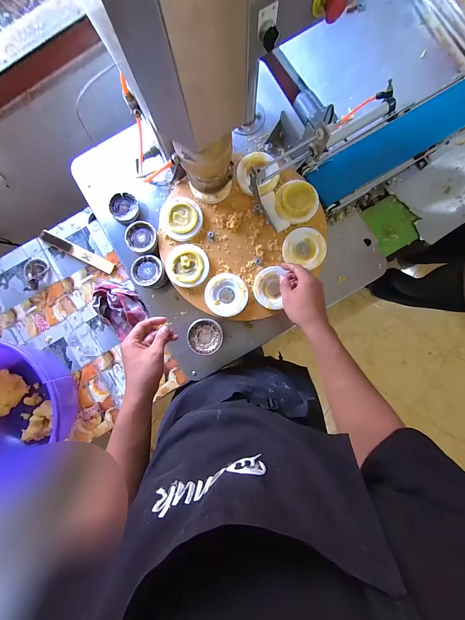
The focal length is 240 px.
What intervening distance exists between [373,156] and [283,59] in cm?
38.6

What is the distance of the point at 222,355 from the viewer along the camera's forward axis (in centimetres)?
63.8

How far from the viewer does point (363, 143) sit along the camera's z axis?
60.6 cm

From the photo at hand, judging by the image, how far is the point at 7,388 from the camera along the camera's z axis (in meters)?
0.641

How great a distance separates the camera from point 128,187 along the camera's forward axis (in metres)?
0.672

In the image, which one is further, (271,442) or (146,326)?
(146,326)

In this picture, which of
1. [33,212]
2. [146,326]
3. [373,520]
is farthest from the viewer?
[33,212]

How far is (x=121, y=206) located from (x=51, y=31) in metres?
0.409

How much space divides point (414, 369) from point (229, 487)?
1.519 m

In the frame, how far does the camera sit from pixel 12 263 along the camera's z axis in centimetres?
70.6

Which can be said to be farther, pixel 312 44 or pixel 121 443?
pixel 312 44

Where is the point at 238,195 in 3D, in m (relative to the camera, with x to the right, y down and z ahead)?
(0.014, -0.278, 0.590)

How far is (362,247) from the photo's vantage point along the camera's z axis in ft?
2.071

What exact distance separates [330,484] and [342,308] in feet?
4.368

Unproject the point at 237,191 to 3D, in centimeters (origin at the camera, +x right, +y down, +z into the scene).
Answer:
(1.3, -29.2, 59.8)

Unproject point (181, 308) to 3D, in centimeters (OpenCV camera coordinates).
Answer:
(-13.2, -0.3, 63.5)

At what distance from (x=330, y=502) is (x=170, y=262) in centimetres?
50.8

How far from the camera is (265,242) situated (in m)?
0.587

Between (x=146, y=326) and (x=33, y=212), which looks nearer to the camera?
(x=146, y=326)

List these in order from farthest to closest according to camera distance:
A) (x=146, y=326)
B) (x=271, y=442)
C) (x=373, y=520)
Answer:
(x=146, y=326) > (x=271, y=442) > (x=373, y=520)

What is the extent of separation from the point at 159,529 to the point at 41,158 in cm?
101.7

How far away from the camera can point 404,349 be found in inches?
53.74

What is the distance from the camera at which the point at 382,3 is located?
65.3 centimetres
